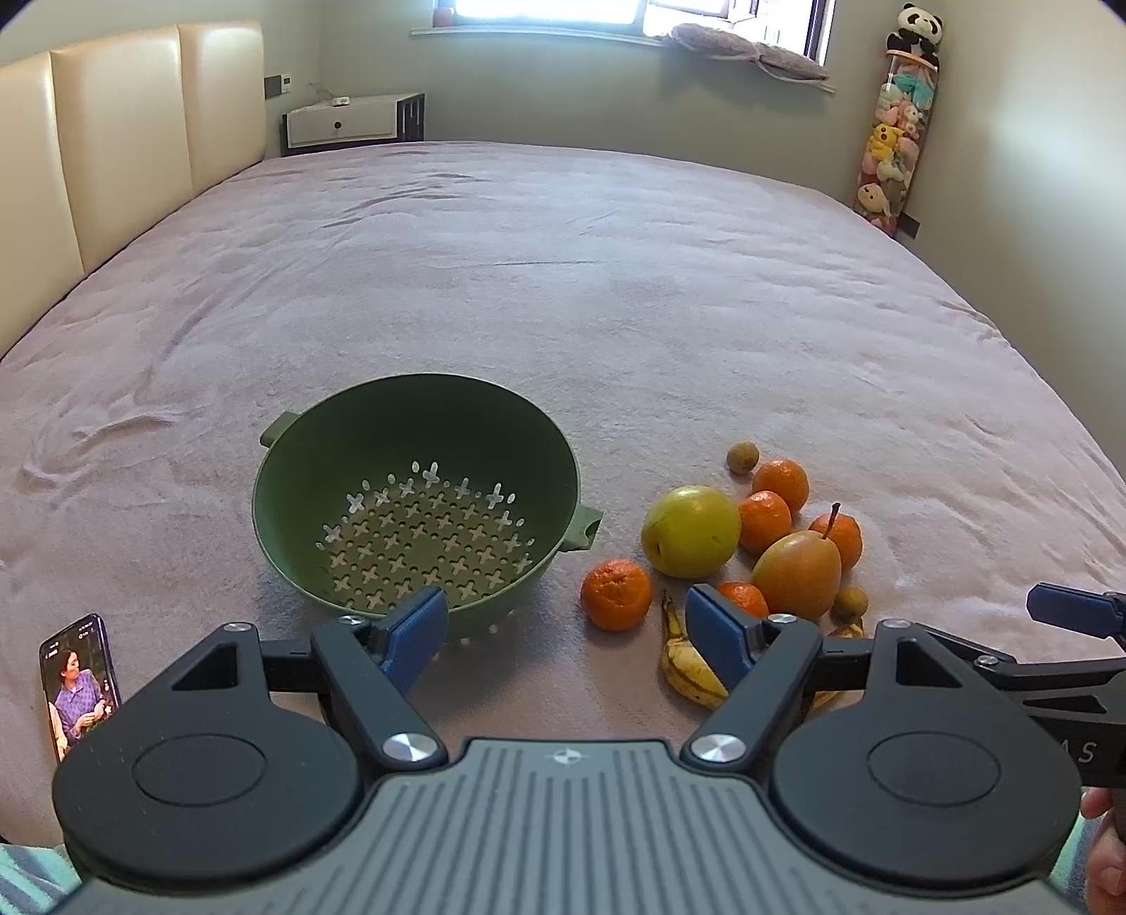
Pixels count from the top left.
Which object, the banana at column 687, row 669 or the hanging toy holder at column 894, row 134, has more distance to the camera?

The hanging toy holder

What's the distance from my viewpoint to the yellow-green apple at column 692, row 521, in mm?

327 mm

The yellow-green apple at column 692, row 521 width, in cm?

6.6 cm

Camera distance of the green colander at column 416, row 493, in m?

0.382 m

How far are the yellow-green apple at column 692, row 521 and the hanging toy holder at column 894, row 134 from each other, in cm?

244.1 cm

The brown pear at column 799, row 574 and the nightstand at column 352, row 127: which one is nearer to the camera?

The brown pear

